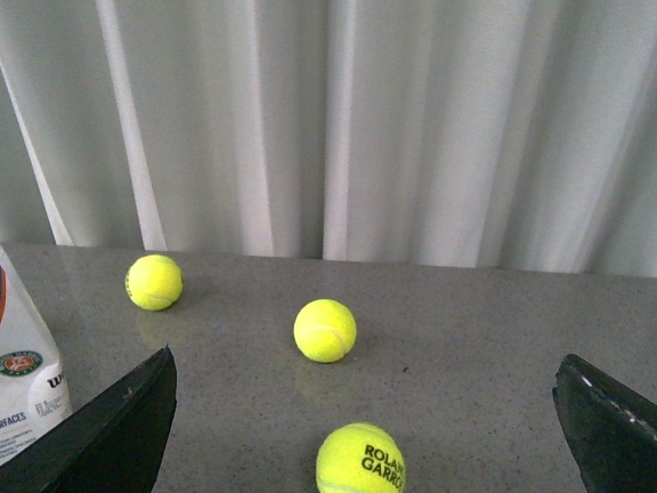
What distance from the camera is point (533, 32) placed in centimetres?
53.9

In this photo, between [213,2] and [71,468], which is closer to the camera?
[71,468]

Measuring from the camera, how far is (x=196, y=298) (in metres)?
0.60

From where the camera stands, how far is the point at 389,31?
0.54 metres

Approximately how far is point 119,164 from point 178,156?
0.10 metres

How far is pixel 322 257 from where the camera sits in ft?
2.39

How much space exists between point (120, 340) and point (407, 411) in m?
0.33

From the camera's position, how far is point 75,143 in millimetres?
639

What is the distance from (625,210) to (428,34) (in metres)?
0.39

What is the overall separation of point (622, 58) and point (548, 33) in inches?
3.47

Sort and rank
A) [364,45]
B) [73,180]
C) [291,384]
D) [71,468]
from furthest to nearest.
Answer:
[73,180]
[364,45]
[291,384]
[71,468]

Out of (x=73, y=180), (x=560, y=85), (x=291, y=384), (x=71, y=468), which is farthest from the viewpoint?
(x=73, y=180)

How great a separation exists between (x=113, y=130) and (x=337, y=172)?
0.32 metres

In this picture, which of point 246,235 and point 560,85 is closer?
point 560,85

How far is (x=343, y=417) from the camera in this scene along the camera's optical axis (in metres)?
0.43

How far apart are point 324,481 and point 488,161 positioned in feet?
1.48

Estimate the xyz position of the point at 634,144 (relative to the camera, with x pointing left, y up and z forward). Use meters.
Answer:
(-0.407, 0.136, 0.610)

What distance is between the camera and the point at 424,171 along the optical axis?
2.112 feet

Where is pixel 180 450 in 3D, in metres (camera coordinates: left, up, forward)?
(0.130, -0.180, 0.391)

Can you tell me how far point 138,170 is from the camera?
0.63m

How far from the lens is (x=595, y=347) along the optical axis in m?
0.53

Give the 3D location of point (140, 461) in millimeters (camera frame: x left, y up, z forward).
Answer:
(35, -40, 83)

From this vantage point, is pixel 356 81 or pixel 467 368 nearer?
pixel 467 368
